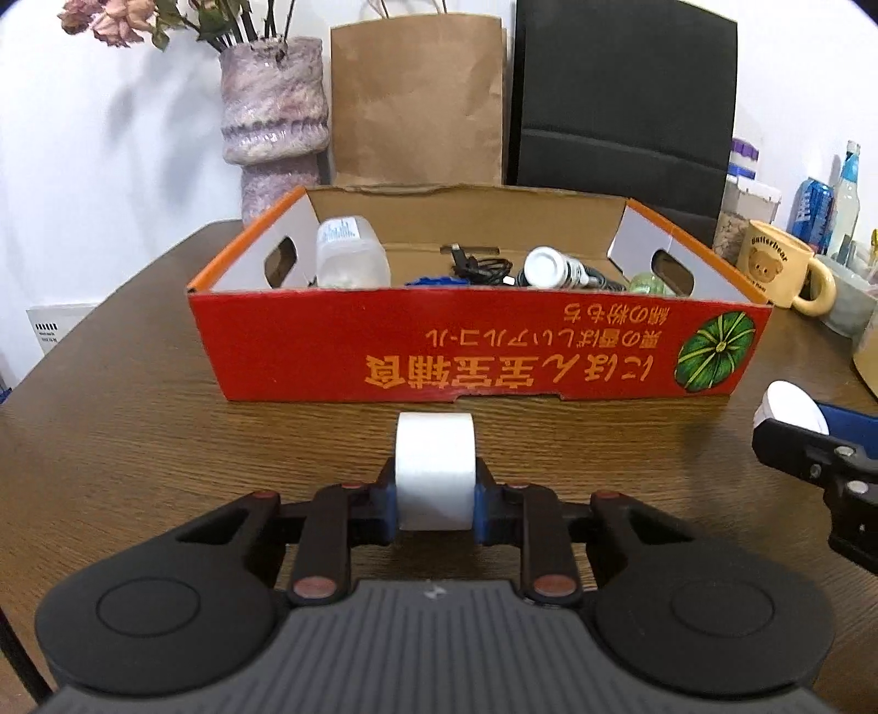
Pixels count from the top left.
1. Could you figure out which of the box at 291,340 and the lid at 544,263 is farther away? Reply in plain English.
Of the box at 291,340 and the lid at 544,263, the one farther from the camera is the lid.
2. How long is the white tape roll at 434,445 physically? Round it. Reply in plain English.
The longest visible dimension of the white tape roll at 434,445 is 4 centimetres.
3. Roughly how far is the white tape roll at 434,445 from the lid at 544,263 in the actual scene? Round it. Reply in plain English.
A straight line from the white tape roll at 434,445 to the lid at 544,263 would be 18 centimetres long.
